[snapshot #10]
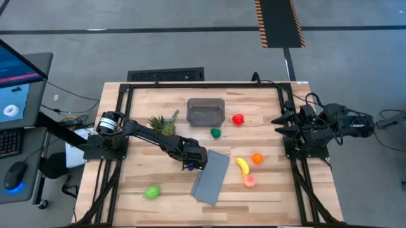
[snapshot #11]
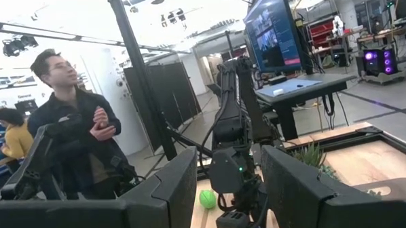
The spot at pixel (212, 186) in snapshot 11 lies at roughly 0.40 m from the camera.
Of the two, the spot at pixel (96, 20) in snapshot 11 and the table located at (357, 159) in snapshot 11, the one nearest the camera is the table located at (357, 159) in snapshot 11.
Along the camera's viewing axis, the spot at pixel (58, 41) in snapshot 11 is 3.71 m out.
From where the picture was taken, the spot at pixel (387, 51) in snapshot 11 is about 3.79 m away.
